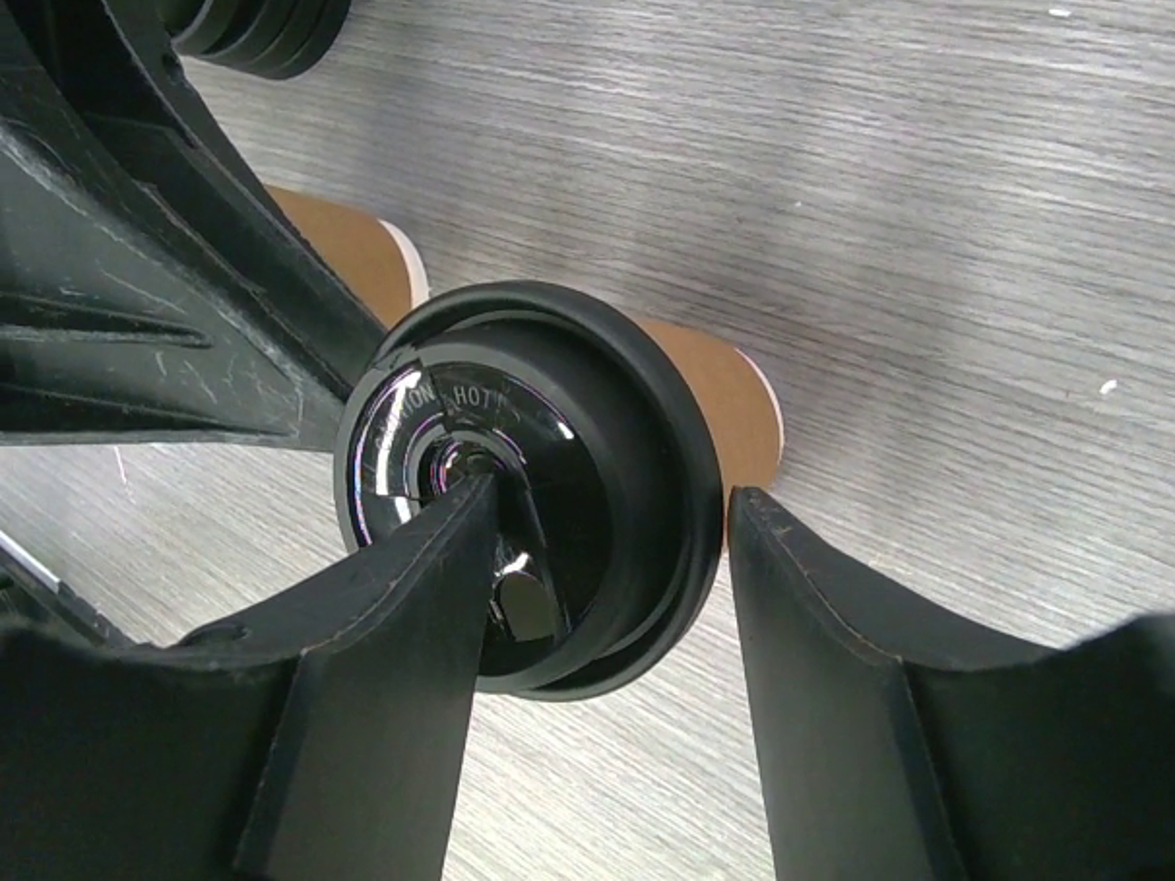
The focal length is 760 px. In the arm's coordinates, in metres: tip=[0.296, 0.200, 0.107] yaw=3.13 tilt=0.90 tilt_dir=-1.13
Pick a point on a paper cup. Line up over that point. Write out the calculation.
Paper cup: pixel (369, 251)
Where the gripper would land: (609, 506)
Error right in the image ≈ -0.132 m
Error up in the image ≈ 0.063 m
Image right, in the arm's axes = (cos(yaw), sin(yaw)) = (cos(3.13), sin(3.13)) = (-1.000, 0.012)
Image up, in the arm's axes = (-sin(yaw), cos(yaw)) = (-0.012, -1.000)
Move = error right × image right + error up × image up = -0.132 × (-1.000, 0.012) + 0.063 × (-0.012, -1.000) = (0.131, -0.065) m
Target = tip + move = (0.296, 0.200) + (0.131, -0.065) = (0.427, 0.135) m
Distance to move = √(0.131² + (-0.065)²) = 0.146 m
Lined up before the move (within 0.02 m)? 0.146 ≥ 0.02, so no
